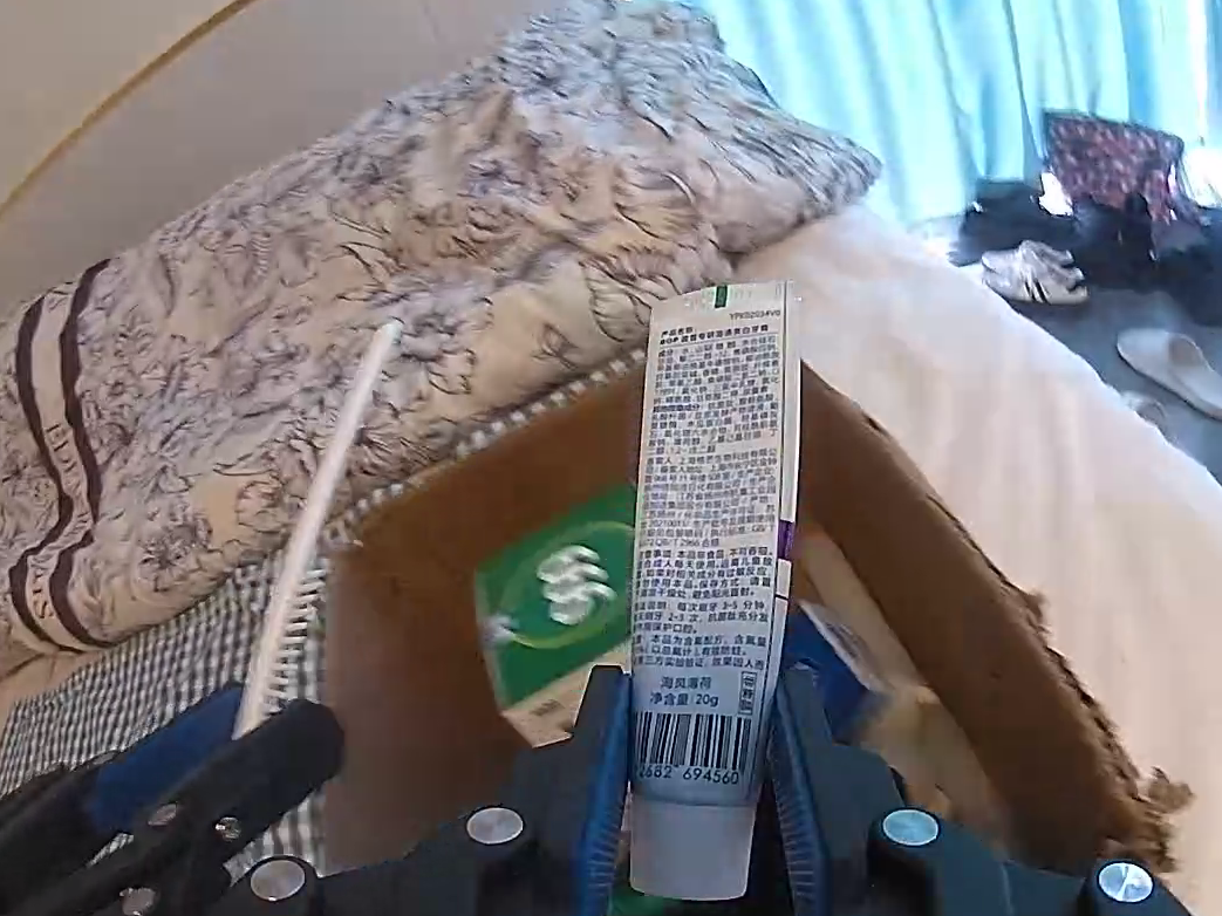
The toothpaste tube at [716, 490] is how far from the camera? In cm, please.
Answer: 12.8
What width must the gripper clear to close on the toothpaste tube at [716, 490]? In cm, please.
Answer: 2.7
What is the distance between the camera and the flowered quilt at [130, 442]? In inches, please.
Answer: 29.0
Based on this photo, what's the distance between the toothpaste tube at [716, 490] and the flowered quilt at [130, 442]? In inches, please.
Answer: 38.3
